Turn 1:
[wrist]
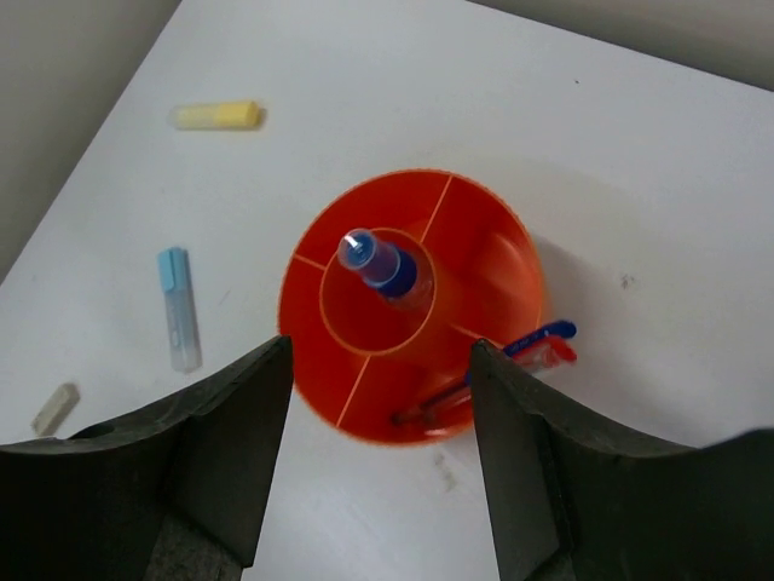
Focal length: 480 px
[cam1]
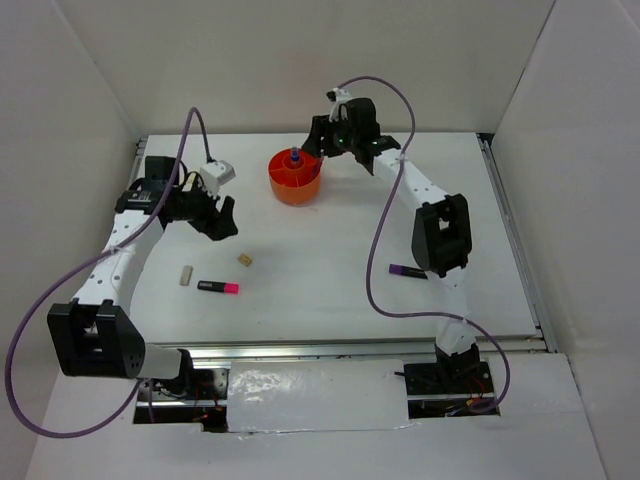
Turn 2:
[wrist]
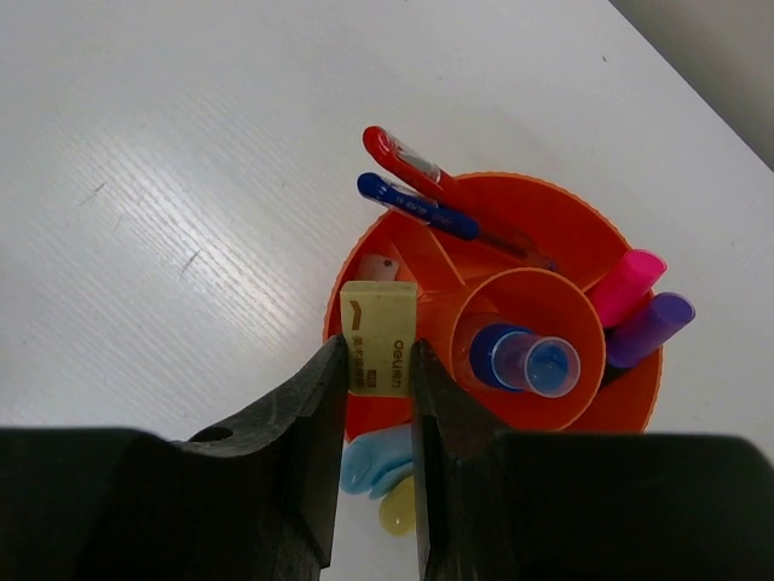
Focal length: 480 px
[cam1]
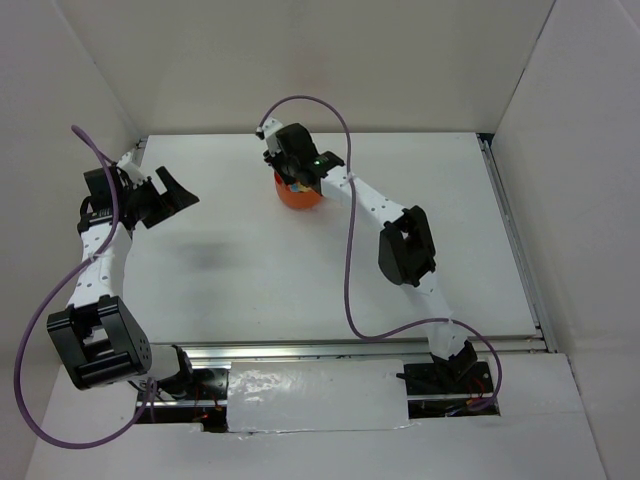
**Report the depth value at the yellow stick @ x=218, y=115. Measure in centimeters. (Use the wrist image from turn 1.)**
45.4

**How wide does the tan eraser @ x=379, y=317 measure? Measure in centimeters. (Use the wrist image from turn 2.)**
2.0

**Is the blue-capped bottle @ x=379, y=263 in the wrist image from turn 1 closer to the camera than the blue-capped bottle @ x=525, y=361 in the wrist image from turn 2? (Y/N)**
N

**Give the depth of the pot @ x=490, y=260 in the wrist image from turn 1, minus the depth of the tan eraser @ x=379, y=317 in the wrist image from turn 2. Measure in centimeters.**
16.6

